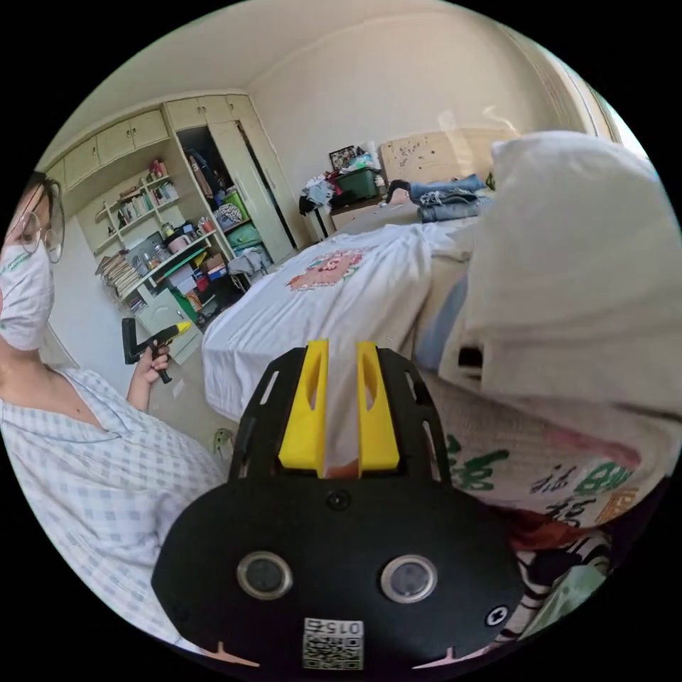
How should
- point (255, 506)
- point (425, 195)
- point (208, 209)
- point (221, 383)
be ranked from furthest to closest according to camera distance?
point (208, 209), point (425, 195), point (221, 383), point (255, 506)

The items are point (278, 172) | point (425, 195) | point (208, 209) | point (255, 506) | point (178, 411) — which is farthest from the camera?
point (278, 172)

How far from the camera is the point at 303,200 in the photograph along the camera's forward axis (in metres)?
2.175

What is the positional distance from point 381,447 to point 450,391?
18.6cm

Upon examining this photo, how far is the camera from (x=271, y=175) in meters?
2.361

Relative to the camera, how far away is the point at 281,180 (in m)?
2.527

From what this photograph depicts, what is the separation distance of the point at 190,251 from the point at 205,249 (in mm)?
255

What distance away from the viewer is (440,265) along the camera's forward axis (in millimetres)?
402

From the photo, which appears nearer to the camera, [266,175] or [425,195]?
[425,195]

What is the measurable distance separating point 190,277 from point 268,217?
4.782 feet

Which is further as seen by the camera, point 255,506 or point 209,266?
point 209,266

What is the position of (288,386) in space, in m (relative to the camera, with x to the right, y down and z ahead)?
(-0.024, 0.018, 0.086)

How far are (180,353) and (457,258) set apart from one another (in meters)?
2.724

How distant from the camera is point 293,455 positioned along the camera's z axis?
60 mm

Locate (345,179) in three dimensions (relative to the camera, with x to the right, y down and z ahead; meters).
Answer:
(0.031, -2.048, 1.973)

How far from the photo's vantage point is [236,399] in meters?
0.316

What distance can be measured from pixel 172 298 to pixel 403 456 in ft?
8.765

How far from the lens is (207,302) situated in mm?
2520

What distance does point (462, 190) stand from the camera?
1.858 feet

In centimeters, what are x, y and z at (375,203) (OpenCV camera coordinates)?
(35.5, -155.9, 186.2)

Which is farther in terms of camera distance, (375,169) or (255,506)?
(375,169)

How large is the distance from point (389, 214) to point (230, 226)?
89.38 inches

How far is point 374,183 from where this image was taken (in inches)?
77.49
